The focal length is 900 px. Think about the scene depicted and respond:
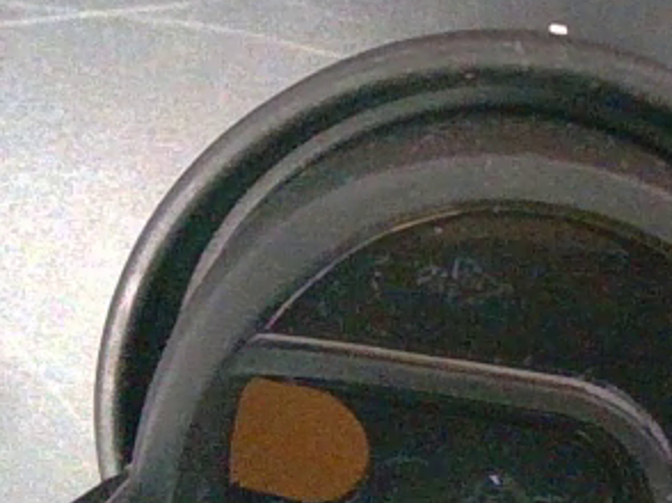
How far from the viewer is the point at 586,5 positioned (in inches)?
8.75

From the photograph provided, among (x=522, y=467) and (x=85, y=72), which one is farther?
(x=85, y=72)

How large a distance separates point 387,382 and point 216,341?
0.054 ft

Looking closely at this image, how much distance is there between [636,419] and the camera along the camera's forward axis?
0.083 metres

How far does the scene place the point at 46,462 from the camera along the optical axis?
268 millimetres

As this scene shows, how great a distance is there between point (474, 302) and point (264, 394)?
2.2 centimetres

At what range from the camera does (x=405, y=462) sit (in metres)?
0.091

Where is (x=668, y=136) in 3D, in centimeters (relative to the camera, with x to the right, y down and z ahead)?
(3.5, -1.2, 9.0)

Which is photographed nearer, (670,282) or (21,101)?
(670,282)

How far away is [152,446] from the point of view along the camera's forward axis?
0.090 metres

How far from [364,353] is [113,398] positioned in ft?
0.110

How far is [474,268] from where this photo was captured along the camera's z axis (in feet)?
0.275

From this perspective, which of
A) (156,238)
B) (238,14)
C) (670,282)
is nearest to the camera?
(670,282)

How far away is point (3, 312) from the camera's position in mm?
262

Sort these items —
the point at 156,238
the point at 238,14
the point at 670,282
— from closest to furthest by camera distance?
the point at 670,282 → the point at 156,238 → the point at 238,14

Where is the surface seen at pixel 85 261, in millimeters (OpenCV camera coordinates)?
(-66, 2, 255)

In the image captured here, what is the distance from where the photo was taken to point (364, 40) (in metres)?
0.233

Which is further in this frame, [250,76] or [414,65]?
[250,76]

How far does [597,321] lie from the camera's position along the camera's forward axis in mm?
83

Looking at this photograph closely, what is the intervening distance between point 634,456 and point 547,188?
0.027 metres

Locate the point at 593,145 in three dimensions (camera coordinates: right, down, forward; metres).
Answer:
(0.025, -0.010, 0.083)

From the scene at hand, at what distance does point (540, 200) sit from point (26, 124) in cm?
20.0

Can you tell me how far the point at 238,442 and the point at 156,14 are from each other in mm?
172
